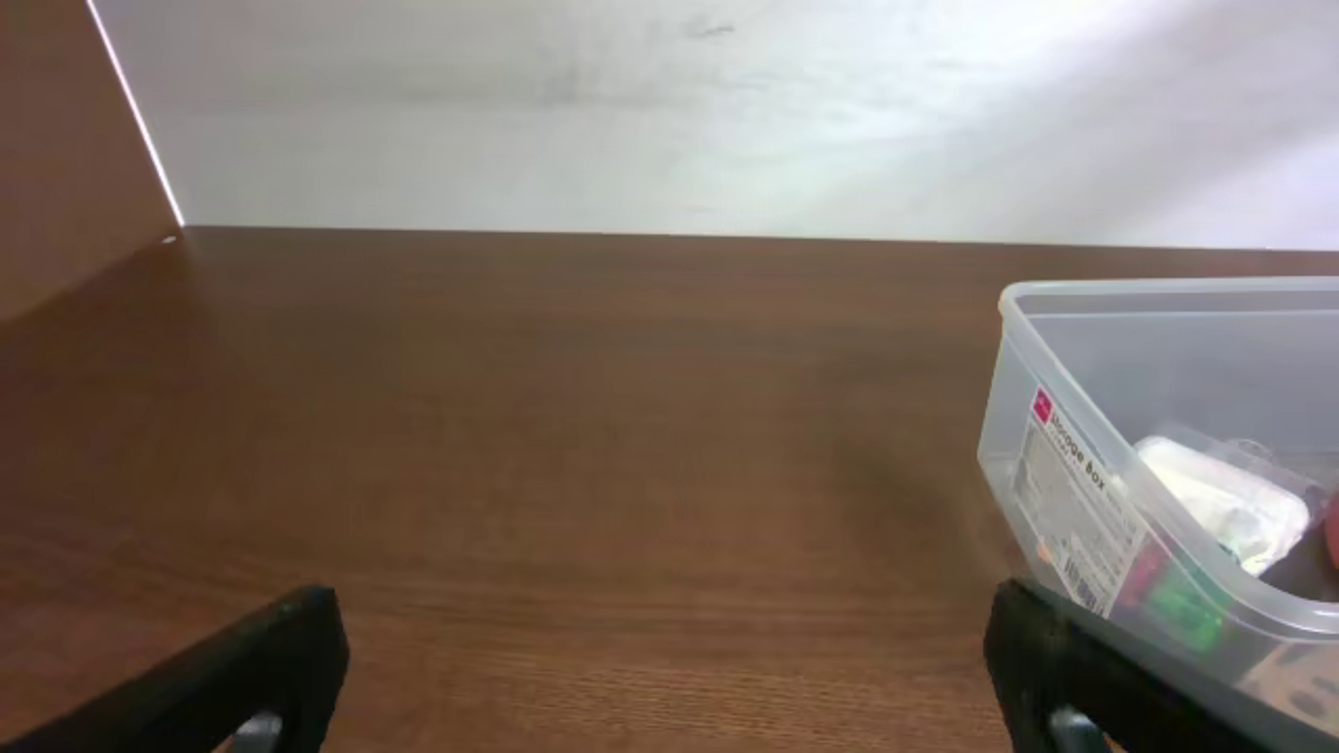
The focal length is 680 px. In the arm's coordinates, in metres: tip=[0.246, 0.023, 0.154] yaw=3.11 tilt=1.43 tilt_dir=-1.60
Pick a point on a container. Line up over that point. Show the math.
Container: pixel (1137, 356)
Spot straight below the gripper: below the picture
Error right in the picture ~ 0.229 m
Error up in the picture ~ 0.223 m
Picture right, in the arm's axes = (cos(yaw), sin(yaw)) = (cos(3.11), sin(3.11)) = (-1.000, 0.032)
Picture up, in the arm's axes = (-sin(yaw), cos(yaw)) = (-0.032, -1.000)
Move = error right * picture right + error up * picture up = 0.229 * (-1.000, 0.032) + 0.223 * (-0.032, -1.000) = (-0.236, -0.216) m
Goal = tip + move = (0.246, 0.023) + (-0.236, -0.216) = (0.010, -0.193) m
Distance to move = sqrt((-0.236)**2 + (-0.216)**2) = 0.320 m
Lined up before the move (within 0.02 m)? 0.320 >= 0.02, so no
